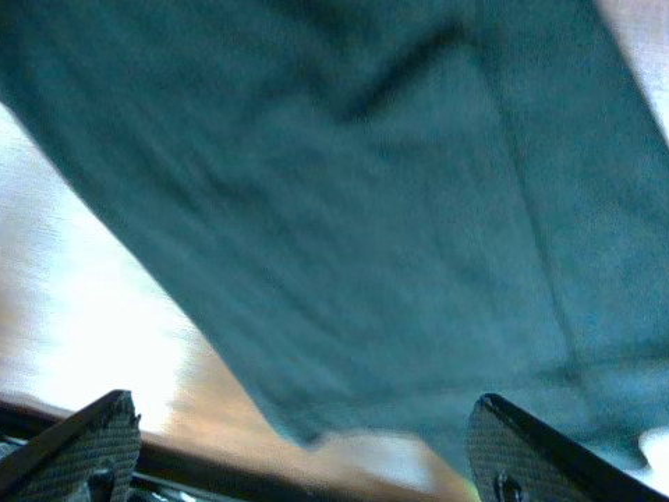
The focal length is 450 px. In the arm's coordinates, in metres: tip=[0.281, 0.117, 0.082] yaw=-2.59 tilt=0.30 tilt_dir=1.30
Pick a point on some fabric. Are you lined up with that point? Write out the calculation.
Fabric: pixel (379, 173)
Spot straight below the gripper: (360, 196)
Gap right in the picture: about 0.005 m
Gap up in the picture: about 0.011 m
Picture right, in the arm's axes = (cos(yaw), sin(yaw)) = (cos(-2.59), sin(-2.59)) = (-0.852, -0.524)
Picture up, in the arm's axes = (-sin(yaw), cos(yaw)) = (0.524, -0.852)
Move = gap right * picture right + gap up * picture up = 0.005 * (-0.852, -0.524) + 0.011 * (0.524, -0.852) = (0.002, -0.012) m
Target = tip + move = (0.281, 0.117) + (0.002, -0.012) = (0.283, 0.105) m
Length of the move = sqrt(0.002^2 + (-0.012)^2) = 0.012 m
Lined up (within 0.02 m)? 0.012 < 0.02, so yes
